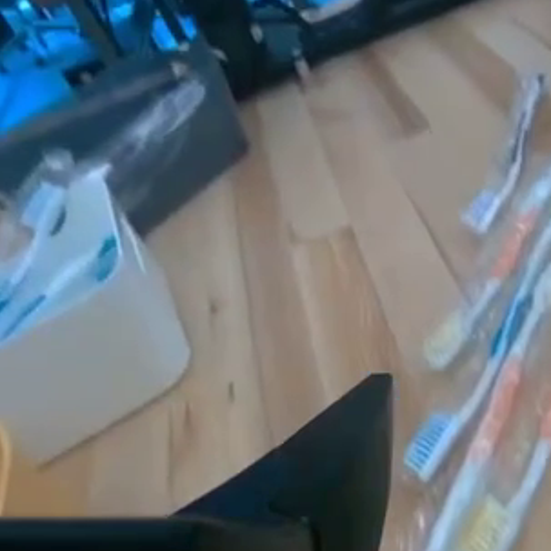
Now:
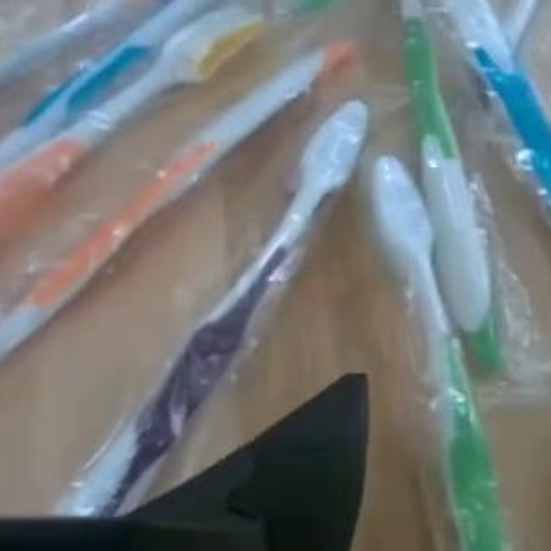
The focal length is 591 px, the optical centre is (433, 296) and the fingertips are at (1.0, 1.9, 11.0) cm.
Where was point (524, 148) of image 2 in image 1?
out of view
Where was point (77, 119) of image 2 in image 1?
[513, 345]
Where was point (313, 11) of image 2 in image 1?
out of view
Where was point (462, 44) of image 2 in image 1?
out of view
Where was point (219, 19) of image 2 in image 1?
out of view
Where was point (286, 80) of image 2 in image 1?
out of view
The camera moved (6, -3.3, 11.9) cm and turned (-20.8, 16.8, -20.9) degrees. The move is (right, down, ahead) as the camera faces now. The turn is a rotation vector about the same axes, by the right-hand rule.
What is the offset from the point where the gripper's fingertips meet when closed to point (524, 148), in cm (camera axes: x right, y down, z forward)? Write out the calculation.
In image 1: out of view, so can't triangulate
Depth ≈ 17.5 cm
Right of the camera = (x − centre x) × depth / focal length = (524 − 433) × 17.5 / 591 = 2.7 cm
Down from the camera = (y − centre y) × depth / focal length = (148 − 296) × 17.5 / 591 = -4.4 cm
Offset = (right, down, depth) − fingertips = (2.7, -4.4, 17.5) − (1.0, 1.9, 11.0) = (1.7, -6.3, 6.5) cm
Between the fingers? no
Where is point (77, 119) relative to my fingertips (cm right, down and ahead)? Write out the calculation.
In image 1: (513, 345)
Lens distortion: small
Corrected for the turn = (513, 345) rotated by (20.8, -16.8, 20.9) degrees = (357, 123)
Disparity in x = 357 − 77 = 280 px
Pixels from centre = 357 − 433 = -76 px
Depth = (focal length × move right − pixels from centre × move ahead) / disparity = (591 × 6 − (-76) × 11.9) / 280 = (3546 − (-904.4)) / 280 = 4450.4 / 280 = 15.9 cm
Right of the camera = (x − centre x) × depth / focal length = (77 − 433) × 15.9 / 591 = -9.6 cm
Down from the camera = (y − centre y) × depth / focal length = (119 − 296) × 15.9 / 591 = -4.8 cm
Offset = (right, down, depth) − fingertips = (-9.6, -4.8, 15.9) − (1.0, 1.9, 11.0) = (-10.6, -6.7, 4.9) cm
Between the fingers? no
